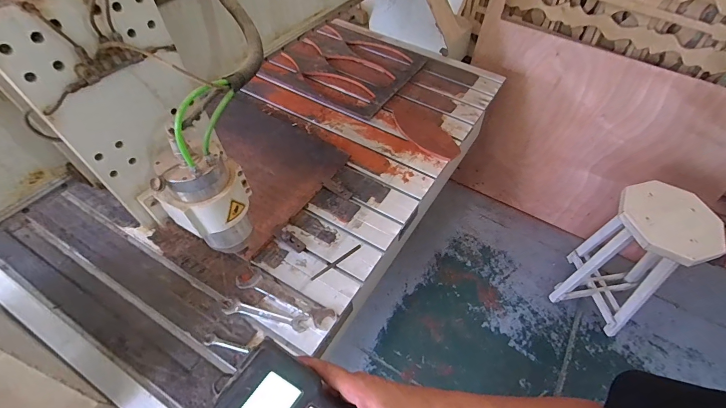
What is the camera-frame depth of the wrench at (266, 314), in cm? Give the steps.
Edge pixels: (225, 306), (310, 326)
Physical span across the view ~ 19.4 cm
Span in pixels = sqrt((310 - 225)**2 + (326 - 306)**2) = 87 px
Focal length ~ 350 px
Distance = focal length * physical span / span in pixels = 350 * 19.4 / 87 = 78.0 cm
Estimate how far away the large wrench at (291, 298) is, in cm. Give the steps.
Edge pixels: (236, 276), (330, 328)
Physical span across the view ~ 24.4 cm
Span in pixels = sqrt((330 - 236)**2 + (328 - 276)**2) = 107 px
Distance = focal length * physical span / span in pixels = 350 * 24.4 / 107 = 79.8 cm
